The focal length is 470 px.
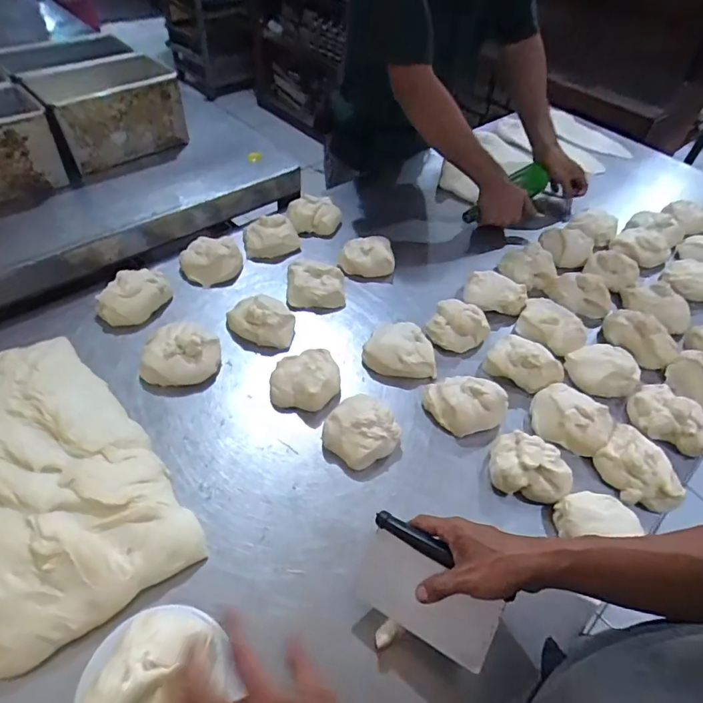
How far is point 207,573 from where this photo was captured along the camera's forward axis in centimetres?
54.7

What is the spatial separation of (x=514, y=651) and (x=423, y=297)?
574 millimetres

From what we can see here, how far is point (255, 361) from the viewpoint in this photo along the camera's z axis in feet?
2.525

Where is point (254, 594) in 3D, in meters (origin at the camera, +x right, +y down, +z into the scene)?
(-0.111, 0.279, 0.539)

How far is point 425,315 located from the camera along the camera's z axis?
0.864 metres

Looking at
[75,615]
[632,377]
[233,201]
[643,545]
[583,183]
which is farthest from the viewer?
[583,183]

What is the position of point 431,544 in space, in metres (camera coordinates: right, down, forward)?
(0.086, 0.209, 0.508)

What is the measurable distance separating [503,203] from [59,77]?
104.2cm

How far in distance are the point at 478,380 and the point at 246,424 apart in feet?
1.155

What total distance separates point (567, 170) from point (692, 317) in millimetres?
454

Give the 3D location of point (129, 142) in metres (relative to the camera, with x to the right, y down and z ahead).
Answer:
(-0.474, -0.445, 1.000)

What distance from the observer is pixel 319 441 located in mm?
673

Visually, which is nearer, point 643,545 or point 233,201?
point 643,545

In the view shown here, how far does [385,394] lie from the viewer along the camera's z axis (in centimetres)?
75.5

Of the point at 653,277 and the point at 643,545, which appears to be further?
the point at 653,277

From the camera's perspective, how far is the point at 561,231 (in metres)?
1.012

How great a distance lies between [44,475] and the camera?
0.545 metres

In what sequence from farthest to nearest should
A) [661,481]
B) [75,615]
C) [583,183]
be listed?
[583,183], [661,481], [75,615]

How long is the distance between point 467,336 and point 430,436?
0.685 ft

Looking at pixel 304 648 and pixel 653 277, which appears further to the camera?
pixel 653 277

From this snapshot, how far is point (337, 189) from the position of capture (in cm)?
110.6

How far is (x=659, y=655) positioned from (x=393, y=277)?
0.691m

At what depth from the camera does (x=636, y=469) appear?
0.642 meters
